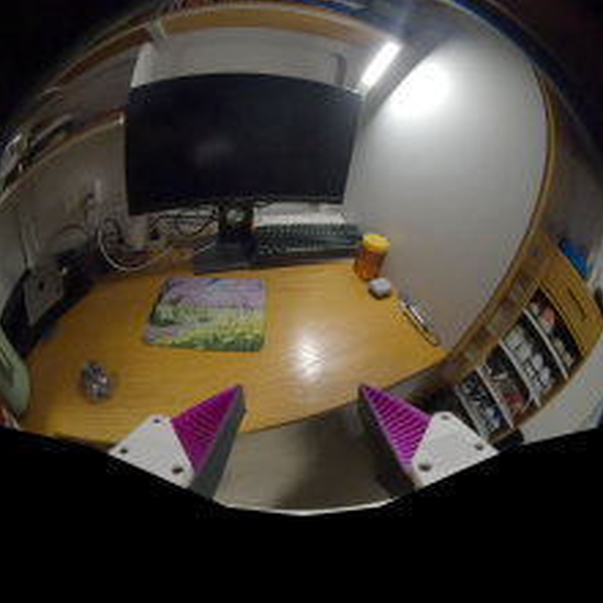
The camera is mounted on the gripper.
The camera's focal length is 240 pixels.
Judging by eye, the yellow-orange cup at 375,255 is 62.5 centimetres from the camera.
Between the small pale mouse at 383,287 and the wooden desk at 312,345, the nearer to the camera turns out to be the wooden desk.
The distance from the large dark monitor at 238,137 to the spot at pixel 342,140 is 25.2 centimetres.
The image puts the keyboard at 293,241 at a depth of 66.1 centimetres.
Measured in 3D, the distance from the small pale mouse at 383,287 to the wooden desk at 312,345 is 27.0 centimetres.
